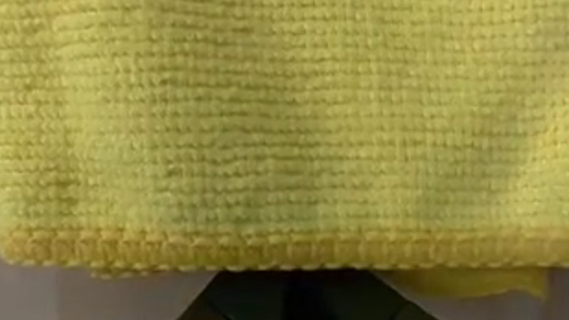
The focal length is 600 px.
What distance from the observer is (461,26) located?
8.7 cm

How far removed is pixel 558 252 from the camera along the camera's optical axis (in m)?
0.088

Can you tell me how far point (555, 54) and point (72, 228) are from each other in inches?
2.85

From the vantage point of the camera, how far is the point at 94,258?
0.079 meters

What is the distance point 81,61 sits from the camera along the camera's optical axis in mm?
77

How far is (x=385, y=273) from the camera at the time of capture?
96 millimetres

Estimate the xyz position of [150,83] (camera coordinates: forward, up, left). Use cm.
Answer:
(7.7, 1.0, 1.8)

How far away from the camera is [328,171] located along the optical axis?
0.275 ft

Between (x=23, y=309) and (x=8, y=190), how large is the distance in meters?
0.030

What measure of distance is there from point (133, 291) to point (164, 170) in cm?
3.1

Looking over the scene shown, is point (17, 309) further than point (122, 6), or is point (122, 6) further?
point (17, 309)

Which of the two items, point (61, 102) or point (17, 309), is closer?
point (61, 102)

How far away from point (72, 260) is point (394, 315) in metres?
0.043

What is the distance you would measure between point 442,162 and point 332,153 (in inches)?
0.63

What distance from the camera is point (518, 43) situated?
88mm

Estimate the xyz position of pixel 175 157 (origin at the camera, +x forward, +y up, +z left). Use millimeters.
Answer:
(79, 0, 15)

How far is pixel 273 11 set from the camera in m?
0.082

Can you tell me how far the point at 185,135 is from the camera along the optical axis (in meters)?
0.079

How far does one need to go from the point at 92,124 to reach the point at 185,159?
0.013 metres

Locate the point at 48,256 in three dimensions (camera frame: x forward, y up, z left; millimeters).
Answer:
(79, -13, 32)

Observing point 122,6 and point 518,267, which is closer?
point 122,6
